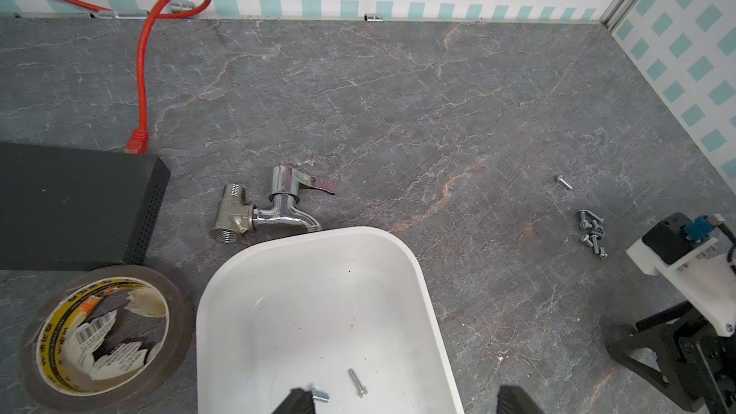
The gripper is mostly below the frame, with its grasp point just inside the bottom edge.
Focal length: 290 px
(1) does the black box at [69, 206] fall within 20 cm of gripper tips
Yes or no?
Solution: no
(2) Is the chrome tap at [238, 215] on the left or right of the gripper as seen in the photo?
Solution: Relative to the gripper, the chrome tap at [238, 215] is on the left.
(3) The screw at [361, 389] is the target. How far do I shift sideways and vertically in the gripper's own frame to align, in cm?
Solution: The alignment correction needed for the screw at [361, 389] in the gripper's own frame is 3.5 cm left and 13.3 cm down.
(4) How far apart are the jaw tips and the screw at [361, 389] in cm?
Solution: Straight-line range from the fingertips to the screw at [361, 389]: 17.6 cm.
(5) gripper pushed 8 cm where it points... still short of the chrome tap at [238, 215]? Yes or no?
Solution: yes
